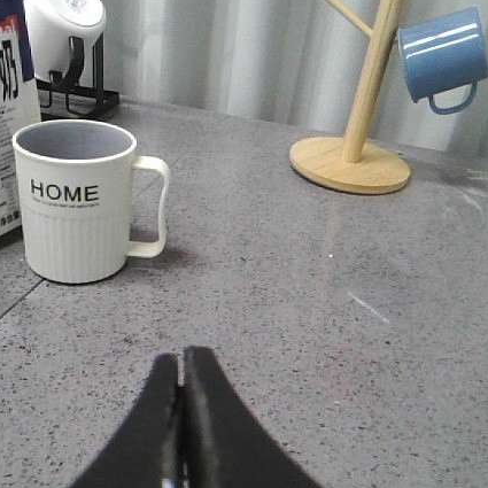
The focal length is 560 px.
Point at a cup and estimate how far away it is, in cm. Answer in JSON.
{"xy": [77, 164], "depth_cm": 35.0}
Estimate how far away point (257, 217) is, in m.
0.511
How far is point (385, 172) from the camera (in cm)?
59.2
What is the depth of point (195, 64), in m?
0.818
